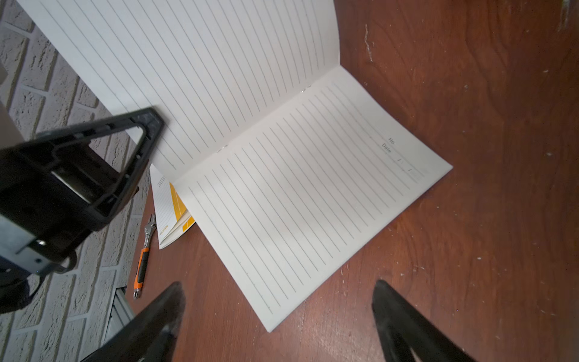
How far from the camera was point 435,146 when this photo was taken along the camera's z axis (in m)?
0.179

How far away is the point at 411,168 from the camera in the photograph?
0.612ft

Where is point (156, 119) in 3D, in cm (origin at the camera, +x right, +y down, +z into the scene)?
(-9.5, -4.2, 15.5)

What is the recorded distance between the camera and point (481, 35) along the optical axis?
173mm

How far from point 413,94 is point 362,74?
6.3 cm

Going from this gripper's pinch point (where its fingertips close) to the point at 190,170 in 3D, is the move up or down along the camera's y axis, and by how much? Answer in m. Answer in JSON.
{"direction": "up", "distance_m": 0.057}

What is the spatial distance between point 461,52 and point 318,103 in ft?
0.425

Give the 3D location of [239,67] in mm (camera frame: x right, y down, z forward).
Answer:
(-35, -87, 171)

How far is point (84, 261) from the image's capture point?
0.550 m

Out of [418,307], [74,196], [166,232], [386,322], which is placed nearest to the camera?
[386,322]

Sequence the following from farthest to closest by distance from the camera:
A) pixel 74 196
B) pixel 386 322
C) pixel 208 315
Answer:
pixel 208 315 > pixel 74 196 > pixel 386 322

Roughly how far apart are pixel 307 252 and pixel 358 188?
0.078 metres

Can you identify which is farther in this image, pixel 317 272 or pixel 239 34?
pixel 317 272

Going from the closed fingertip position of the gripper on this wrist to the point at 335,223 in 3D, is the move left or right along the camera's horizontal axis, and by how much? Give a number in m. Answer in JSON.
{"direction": "right", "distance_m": 0.052}

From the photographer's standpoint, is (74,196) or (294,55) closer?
(74,196)

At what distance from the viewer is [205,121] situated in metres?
0.175

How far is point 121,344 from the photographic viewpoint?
2.40 inches

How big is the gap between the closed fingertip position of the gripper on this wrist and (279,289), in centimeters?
9.7

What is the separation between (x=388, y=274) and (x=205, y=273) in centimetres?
30.1

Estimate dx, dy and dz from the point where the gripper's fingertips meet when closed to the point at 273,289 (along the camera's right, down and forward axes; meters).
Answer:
(-0.008, 0.043, 0.088)

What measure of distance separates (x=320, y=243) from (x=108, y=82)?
0.676ft

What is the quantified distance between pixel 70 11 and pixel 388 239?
285 mm

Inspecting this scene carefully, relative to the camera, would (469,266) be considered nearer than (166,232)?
Yes

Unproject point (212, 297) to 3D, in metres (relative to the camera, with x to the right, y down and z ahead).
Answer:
(-0.114, 0.183, 0.335)

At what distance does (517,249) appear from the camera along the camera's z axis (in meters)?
0.141

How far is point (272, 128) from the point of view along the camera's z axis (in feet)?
0.694

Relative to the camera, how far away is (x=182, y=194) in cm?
18.6
